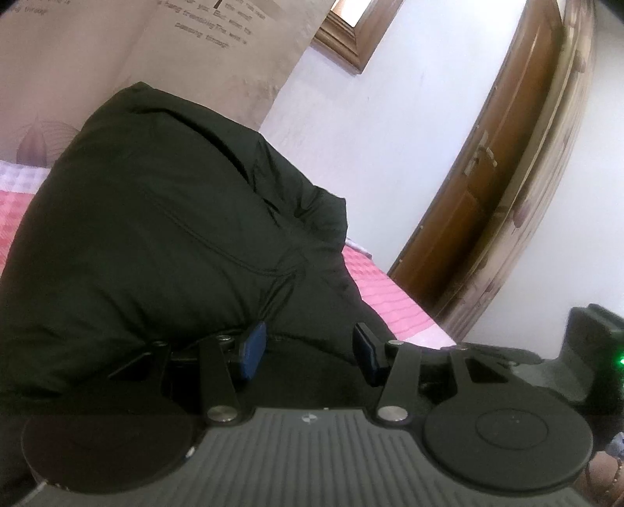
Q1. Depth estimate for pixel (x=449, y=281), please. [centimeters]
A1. I'd say 126.7 cm.

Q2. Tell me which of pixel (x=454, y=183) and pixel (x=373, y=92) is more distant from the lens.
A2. Pixel (x=454, y=183), it's more distant.

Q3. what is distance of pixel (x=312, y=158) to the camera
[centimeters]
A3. It's roughly 52.8 cm from the lens.

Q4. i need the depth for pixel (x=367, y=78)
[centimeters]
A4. Close to 47.7 cm.

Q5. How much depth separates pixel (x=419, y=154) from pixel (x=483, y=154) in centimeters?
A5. 16.4 cm, approximately.

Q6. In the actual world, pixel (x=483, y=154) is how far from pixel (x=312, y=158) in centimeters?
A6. Roughly 71.5 cm.

